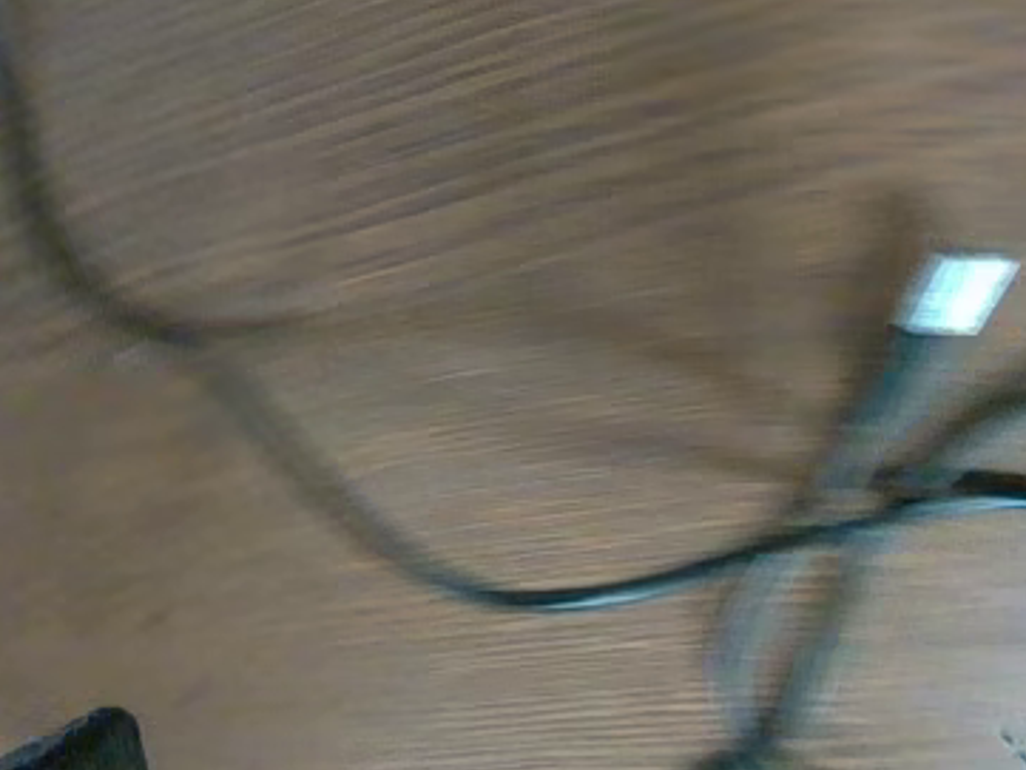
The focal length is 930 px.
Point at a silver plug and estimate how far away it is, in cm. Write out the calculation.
Pixel: (962, 288)
Endpoints: (932, 337), (979, 253)
Apparent span = sqrt((979 - 932)^2 + (337 - 253)^2) = 96 px
True span ≈ 1.5 cm
Depth = focal length * true span / apparent span = 930 * 1.5 / 96 = 14.5 cm
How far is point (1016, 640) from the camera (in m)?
0.155
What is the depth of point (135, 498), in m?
0.204
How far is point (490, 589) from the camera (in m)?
0.182
